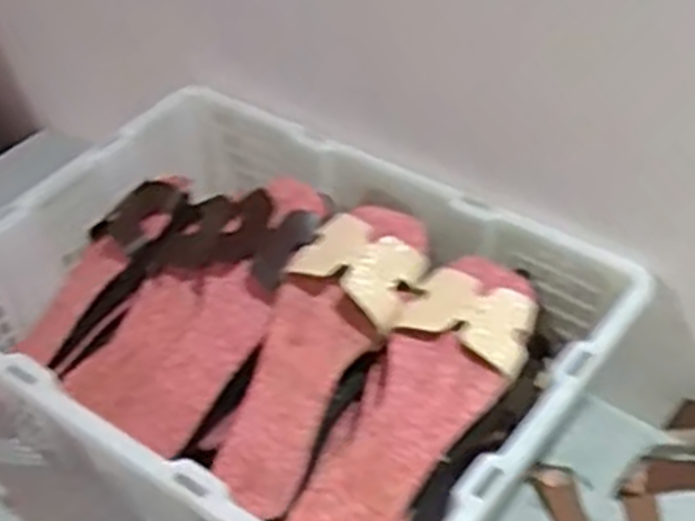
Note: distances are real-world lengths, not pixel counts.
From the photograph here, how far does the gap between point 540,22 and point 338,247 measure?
0.662 ft

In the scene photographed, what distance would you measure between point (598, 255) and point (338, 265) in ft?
0.667

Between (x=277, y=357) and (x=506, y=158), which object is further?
(x=506, y=158)

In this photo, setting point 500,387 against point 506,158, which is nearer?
point 500,387

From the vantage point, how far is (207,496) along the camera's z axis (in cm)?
59.5

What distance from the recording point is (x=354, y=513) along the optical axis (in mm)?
582

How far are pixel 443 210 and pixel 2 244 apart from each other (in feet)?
1.185

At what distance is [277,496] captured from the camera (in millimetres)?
644

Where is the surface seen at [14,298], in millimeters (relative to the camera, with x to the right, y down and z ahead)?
(-287, 33, 836)

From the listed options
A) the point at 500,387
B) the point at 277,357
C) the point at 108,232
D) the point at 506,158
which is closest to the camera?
the point at 500,387

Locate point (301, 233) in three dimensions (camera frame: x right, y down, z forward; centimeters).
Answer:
(-3.5, -1.9, 73.1)

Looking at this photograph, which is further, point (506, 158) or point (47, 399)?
point (506, 158)

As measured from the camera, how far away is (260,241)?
0.745m

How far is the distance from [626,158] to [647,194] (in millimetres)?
38

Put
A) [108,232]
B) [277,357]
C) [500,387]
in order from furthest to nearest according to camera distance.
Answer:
[108,232]
[277,357]
[500,387]

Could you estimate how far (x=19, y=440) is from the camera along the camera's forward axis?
2.768 feet

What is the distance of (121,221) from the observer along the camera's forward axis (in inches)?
33.80

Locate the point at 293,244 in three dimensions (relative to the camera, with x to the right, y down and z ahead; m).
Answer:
(-0.040, -0.011, 0.731)

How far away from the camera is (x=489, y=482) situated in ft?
1.958

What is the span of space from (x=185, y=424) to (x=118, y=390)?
0.087 m

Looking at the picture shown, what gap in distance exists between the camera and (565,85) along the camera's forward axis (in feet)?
2.308

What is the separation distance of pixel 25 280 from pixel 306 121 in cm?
28.0

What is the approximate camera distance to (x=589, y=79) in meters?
0.703
